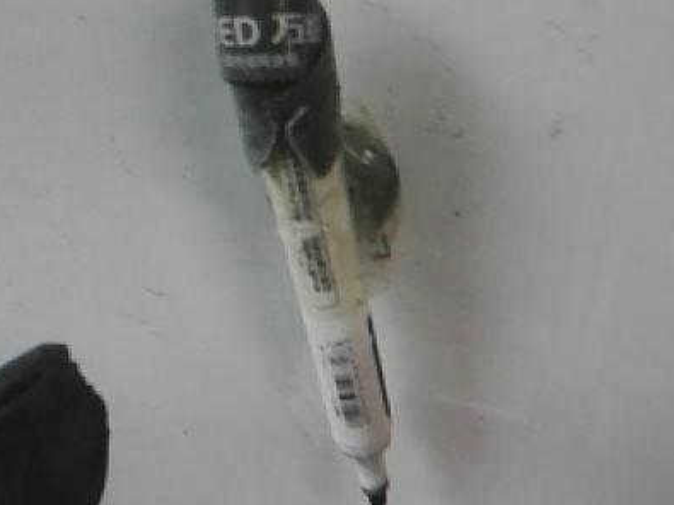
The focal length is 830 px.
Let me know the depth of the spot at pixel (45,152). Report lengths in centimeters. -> Estimated at 20 cm.
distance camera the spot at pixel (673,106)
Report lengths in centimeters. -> I'd estimate 19 cm.
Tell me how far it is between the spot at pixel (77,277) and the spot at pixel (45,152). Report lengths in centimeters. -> Estimated: 3 cm.
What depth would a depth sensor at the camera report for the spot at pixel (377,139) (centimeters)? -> About 19 cm from the camera.
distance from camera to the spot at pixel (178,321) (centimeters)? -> I'd say 21 cm.
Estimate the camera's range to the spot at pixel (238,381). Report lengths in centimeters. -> It's 22 cm away.
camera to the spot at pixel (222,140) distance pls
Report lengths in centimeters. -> About 19 cm.
